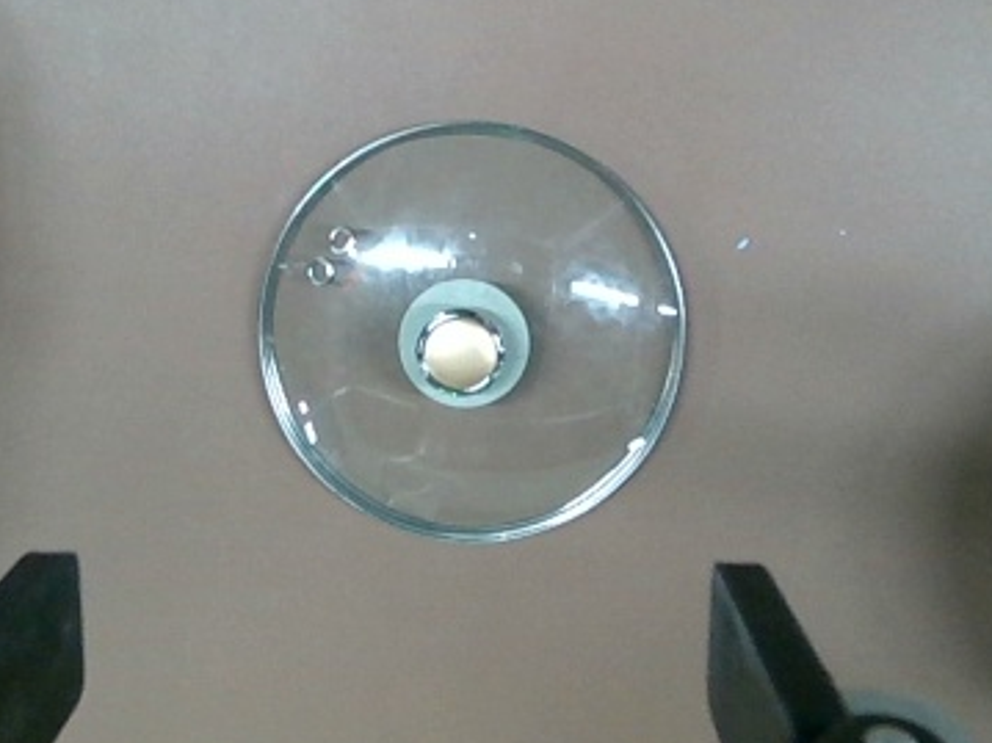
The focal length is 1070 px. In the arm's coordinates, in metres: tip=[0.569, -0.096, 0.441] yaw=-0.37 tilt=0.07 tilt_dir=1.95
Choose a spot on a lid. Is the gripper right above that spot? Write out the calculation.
Lid: at (471, 302)
Going straight down, the gripper lands at: (483, 303)
Offset right in the picture ≈ -0.007 m
Offset up in the picture ≈ 0.001 m
Picture right, in the arm's axes = (cos(yaw), sin(yaw)) = (cos(-0.37), sin(-0.37)) = (0.932, -0.362)
Picture up, in the arm's axes = (-sin(yaw), cos(yaw)) = (0.362, 0.932)
Move = offset right × picture right + offset up × picture up = -0.007 × (0.932, -0.362) + 0.001 × (0.362, 0.932) = (-0.006, 0.003) m
Goal = tip + move = (0.569, -0.096) + (-0.006, 0.003) = (0.563, -0.093) m
Distance to move = √((-0.006)² + 0.003²) = 0.007 m
Lined up (within 0.02 m)? 0.007 < 0.02, so yes
